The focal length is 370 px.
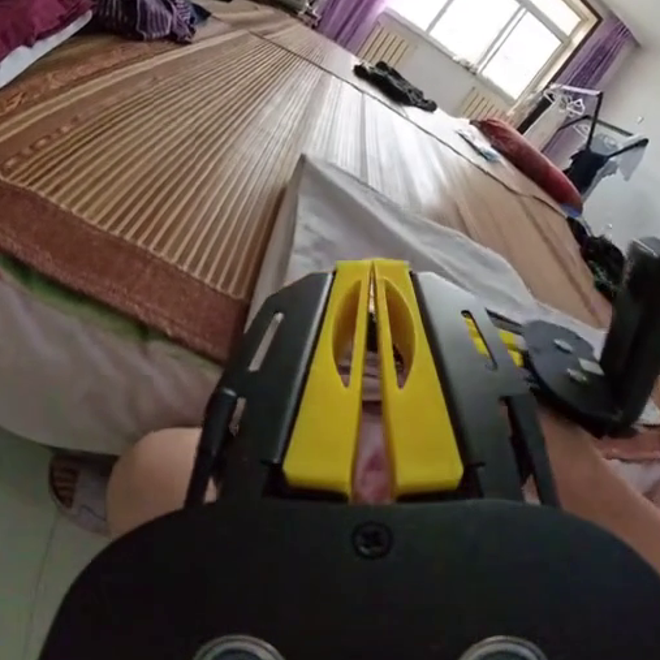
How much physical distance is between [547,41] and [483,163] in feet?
17.000

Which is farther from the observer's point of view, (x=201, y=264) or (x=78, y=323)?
(x=201, y=264)

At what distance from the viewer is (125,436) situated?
40.4cm

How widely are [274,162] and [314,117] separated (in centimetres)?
39.7

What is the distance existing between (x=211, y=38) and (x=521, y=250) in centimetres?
134.5

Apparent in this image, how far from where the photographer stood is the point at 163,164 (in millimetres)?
510

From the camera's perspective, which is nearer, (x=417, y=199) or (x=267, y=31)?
(x=417, y=199)

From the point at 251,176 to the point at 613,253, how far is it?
5.851 ft

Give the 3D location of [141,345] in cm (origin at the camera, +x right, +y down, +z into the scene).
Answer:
(-19.8, 2.2, 36.4)

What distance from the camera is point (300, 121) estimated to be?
35.47 inches

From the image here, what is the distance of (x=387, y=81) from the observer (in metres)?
1.770

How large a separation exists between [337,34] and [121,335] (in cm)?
596.3

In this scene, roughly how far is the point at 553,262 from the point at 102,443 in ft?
5.069

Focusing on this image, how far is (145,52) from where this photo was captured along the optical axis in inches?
27.29

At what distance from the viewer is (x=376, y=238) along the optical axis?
651mm

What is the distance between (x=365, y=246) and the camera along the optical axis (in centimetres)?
61.8

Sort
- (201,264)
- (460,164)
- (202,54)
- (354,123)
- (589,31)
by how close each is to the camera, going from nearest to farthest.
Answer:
(201,264) < (202,54) < (354,123) < (460,164) < (589,31)

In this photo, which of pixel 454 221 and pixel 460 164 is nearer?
pixel 454 221

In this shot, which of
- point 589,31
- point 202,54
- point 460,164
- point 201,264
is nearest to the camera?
point 201,264

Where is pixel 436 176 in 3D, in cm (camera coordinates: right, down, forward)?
(37.7, -54.2, 119.1)

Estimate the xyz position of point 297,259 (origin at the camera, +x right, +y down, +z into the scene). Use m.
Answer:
(-0.045, -0.095, 0.493)

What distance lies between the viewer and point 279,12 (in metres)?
2.188

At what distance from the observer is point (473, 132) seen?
2293 millimetres
